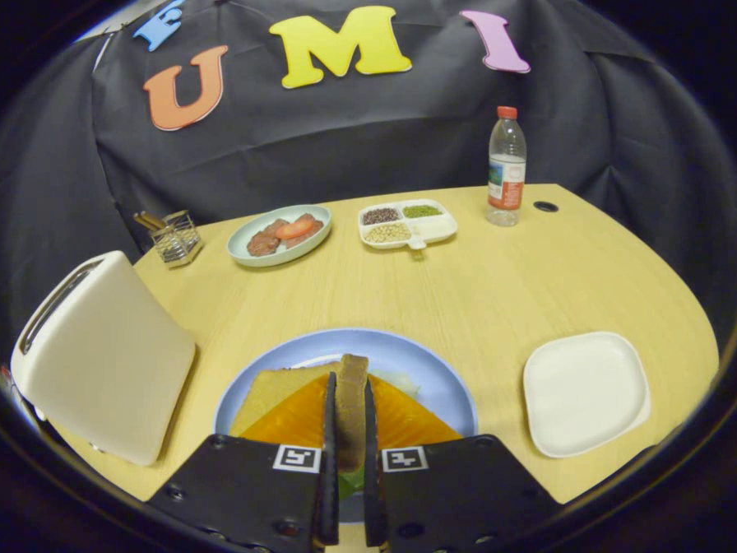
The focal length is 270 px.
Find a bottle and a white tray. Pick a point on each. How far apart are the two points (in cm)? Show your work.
Bottle: at (507, 156), depth ≈ 33.3 cm
White tray: at (431, 229), depth ≈ 40.8 cm
Offset across the image ≈ 17.3 cm
Depth offset = 40.8 − 33.3 = 7.5 cm
Distance = √(offset across the image² + depth offset²) = √(17.3² + 7.5²) = 18.9 cm
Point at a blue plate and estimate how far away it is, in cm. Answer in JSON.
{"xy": [395, 354], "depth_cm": 21.5}
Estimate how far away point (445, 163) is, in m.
0.680
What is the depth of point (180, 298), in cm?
36.3
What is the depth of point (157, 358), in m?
0.180
